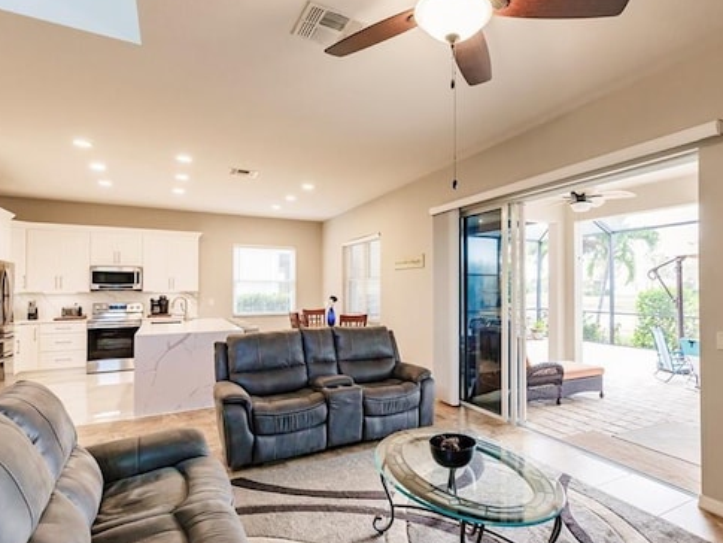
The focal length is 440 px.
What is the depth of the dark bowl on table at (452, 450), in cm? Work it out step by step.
Opposite edges: (429, 443), (476, 443)
True size ≈ 23.9 cm
Apparent size = 476 - 429 = 47 px
Depth = focal length * true size / apparent size = 440 * 23.9 / 47 = 223.7 cm
